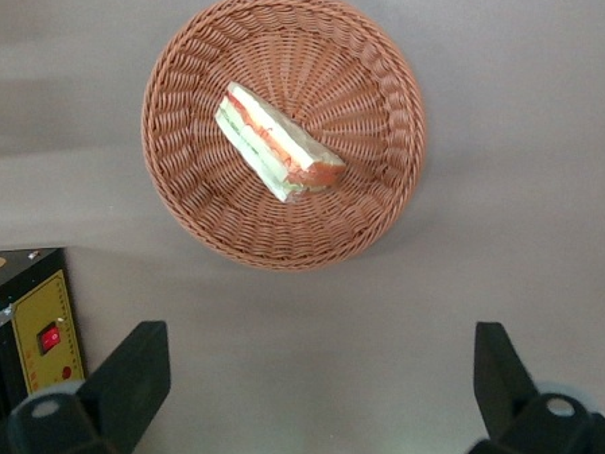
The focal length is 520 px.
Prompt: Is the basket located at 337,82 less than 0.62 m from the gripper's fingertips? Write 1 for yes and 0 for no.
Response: 1

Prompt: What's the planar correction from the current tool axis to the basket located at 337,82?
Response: 0.015 m to the left; 0.071 m up

